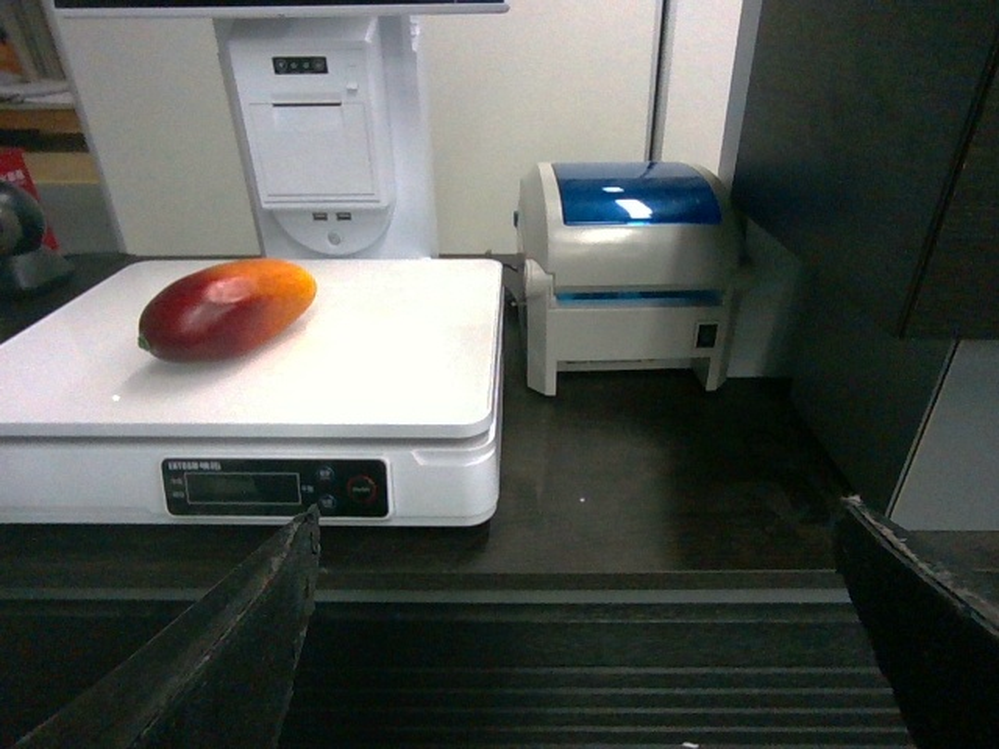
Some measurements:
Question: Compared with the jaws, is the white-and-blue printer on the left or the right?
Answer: Right.

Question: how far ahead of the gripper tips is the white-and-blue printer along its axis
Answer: 39.4 centimetres.

